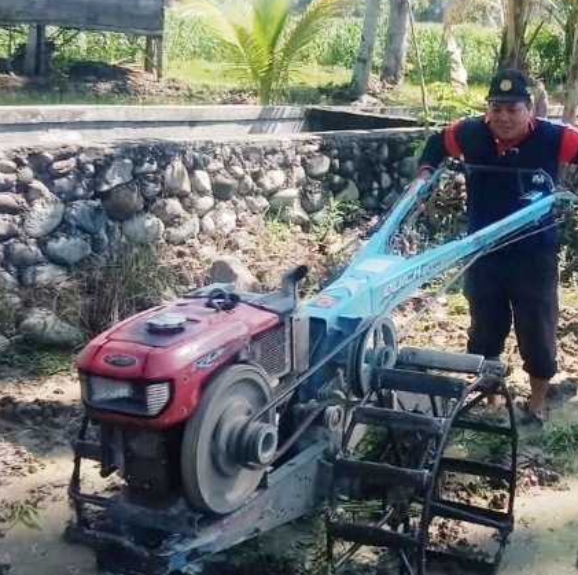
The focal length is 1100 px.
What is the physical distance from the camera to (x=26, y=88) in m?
20.1

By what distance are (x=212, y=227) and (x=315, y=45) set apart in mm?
17583

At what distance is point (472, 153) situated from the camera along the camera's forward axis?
570cm

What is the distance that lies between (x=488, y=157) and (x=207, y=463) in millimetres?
2659

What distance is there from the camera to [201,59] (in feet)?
92.0

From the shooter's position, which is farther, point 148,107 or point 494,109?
point 148,107

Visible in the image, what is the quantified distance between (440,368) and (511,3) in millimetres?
6269

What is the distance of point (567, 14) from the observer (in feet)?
46.8

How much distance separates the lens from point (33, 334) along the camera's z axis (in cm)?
661

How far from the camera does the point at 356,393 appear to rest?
14.7ft

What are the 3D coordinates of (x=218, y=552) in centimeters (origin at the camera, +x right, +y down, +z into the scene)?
(-26, 100, 418)

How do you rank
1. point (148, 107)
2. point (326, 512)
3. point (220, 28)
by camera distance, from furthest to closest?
point (220, 28) > point (148, 107) > point (326, 512)

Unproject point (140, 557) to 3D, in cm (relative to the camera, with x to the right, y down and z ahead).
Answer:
(-49, 89, 365)

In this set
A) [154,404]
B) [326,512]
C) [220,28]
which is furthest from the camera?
[220,28]

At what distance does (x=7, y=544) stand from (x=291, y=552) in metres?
1.19

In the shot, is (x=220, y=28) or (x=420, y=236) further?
(x=220, y=28)

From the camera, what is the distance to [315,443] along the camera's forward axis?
4.32m

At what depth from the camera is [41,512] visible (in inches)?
195

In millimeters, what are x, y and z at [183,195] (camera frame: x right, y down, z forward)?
(-754, -657, 7907)

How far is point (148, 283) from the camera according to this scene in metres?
7.22

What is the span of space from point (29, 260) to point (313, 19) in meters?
9.50

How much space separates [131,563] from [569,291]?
19.0 ft

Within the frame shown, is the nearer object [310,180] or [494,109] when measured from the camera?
[494,109]
